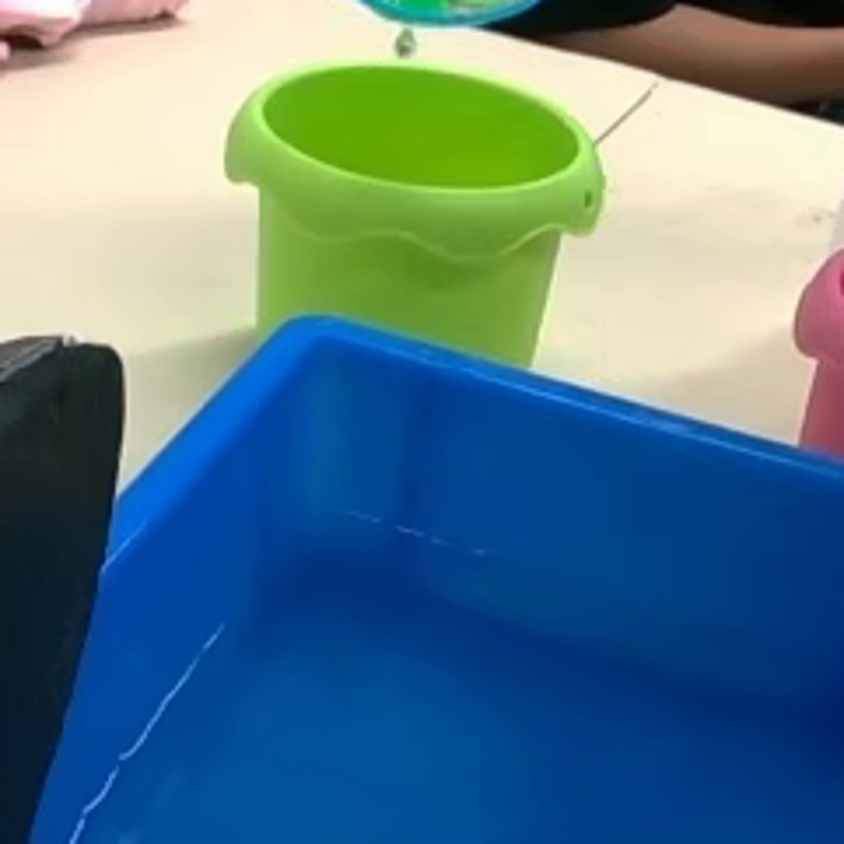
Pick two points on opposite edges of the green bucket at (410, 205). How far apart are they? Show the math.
Physical size ≈ 10.1 cm
Edge pixels: (244, 184), (588, 229)
Size in pixels = sqrt((588 - 244)^2 + (229 - 184)^2) = 347 px
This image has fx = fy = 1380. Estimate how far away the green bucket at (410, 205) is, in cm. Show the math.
Depth = focal length * physical size / size in pixels = 1380 * 10.1 / 347 = 40.2 cm
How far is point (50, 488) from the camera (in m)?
0.084
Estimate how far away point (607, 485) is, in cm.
33.0
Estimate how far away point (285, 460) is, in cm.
33.1
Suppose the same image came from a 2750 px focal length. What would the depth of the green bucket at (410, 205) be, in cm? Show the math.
Depth = focal length * physical size / size in pixels = 2750 * 10.1 / 347 = 80.0 cm
